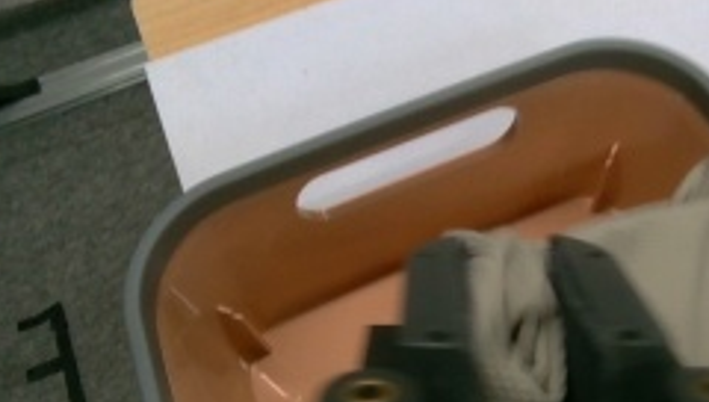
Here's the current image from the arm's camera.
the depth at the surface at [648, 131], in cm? 22.6
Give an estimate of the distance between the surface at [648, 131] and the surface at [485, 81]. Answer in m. 0.068
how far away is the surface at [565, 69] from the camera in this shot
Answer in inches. 8.4
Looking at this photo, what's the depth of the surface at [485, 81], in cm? 20.8
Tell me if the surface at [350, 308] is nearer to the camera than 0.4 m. yes
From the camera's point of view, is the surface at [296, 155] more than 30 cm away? no
